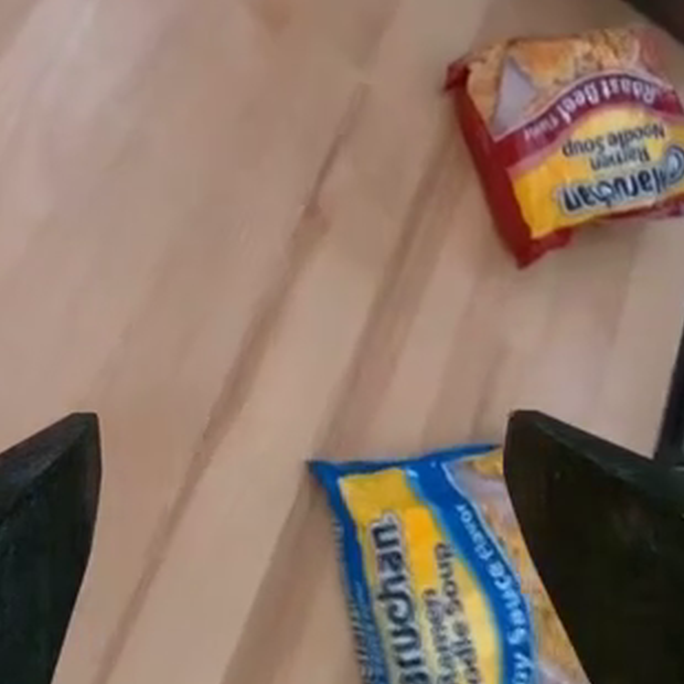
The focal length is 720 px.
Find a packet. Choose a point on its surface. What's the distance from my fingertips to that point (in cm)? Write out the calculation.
Where the fingertips would meet: pixel (310, 451), depth: about 11.0 cm
Packet: pixel (579, 133), depth: about 34.5 cm
Forward = object depth - fingertip depth = 34.5 - 11.0 = 23.5 cm
Right of the fingertips: about 15.2 cm
Down from the fingertips: about -11.3 cm
Straight-line distance = sqrt(forward^2 + right^2 + down^2) = sqrt(23.5^2 + 15.2^2 + (-11.3)^2) = 30.2 cm
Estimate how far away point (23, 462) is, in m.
0.09
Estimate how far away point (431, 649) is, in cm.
27.1
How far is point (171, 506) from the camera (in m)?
0.27
